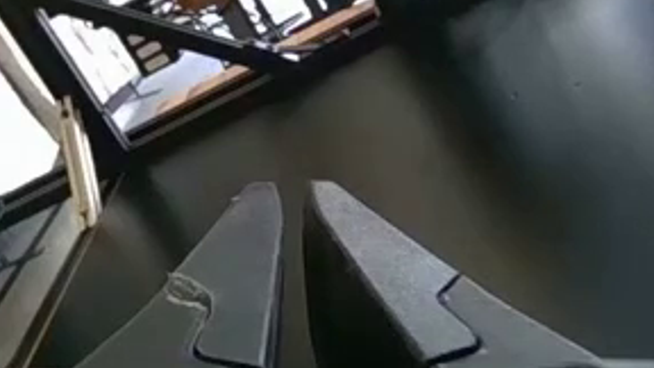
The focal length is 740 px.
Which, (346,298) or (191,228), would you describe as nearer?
(346,298)

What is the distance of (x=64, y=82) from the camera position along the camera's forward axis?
785mm

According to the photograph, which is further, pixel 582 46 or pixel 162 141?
pixel 162 141

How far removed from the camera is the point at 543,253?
388 mm

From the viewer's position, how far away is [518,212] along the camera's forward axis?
425 mm

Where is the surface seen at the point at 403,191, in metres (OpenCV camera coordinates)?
(0.048, 0.004, 0.498)

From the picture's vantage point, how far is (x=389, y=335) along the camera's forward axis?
7.2 cm

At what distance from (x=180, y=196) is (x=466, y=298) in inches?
24.40

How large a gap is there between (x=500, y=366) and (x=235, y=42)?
2.438 ft

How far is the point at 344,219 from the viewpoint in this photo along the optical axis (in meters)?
0.09

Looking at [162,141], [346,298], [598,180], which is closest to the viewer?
[346,298]

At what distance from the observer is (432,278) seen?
7.8 centimetres

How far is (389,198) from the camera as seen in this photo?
0.50 metres

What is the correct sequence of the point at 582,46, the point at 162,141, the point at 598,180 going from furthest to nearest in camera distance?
the point at 162,141 → the point at 582,46 → the point at 598,180

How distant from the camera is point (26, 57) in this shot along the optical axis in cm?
77.5

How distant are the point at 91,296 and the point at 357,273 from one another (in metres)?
0.55

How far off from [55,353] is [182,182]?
212mm

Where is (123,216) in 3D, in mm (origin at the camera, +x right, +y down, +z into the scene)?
(-197, 32, 703)

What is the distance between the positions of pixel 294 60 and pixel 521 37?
251 mm

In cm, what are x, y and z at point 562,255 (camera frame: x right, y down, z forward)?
(11.2, 3.3, 38.1)

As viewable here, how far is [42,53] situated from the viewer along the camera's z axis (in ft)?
2.52

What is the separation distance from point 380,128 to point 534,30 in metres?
0.15
